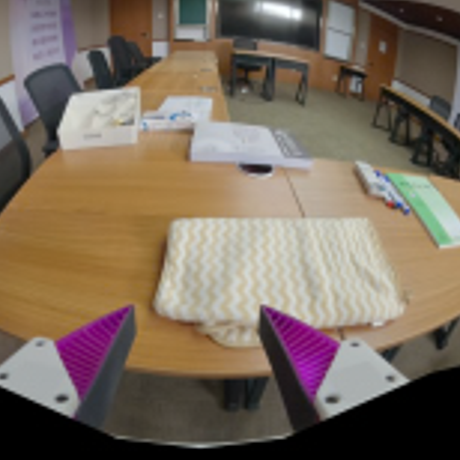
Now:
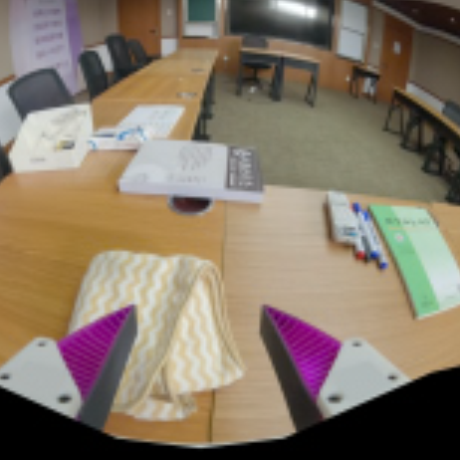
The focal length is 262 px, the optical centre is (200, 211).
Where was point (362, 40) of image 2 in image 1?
[349, 40]
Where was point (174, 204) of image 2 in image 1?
[242, 169]
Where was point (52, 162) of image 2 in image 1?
[108, 138]
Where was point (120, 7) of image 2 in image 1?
[112, 10]
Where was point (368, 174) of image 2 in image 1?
hidden
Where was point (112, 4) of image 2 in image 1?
[103, 7]
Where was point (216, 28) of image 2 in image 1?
[207, 31]
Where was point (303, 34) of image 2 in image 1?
[289, 35]
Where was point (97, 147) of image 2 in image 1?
[148, 128]
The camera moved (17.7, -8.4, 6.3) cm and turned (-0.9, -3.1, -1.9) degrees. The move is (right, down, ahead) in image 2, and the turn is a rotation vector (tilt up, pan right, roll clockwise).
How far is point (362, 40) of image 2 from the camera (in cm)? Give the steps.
Match in image 1: (349, 40)
Lens distortion: too large to triangulate
Depth by eye ~ 401.2 cm
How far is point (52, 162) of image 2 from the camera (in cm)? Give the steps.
Match in image 1: (108, 138)
Lens distortion: too large to triangulate
Depth by eye ~ 57.9 cm
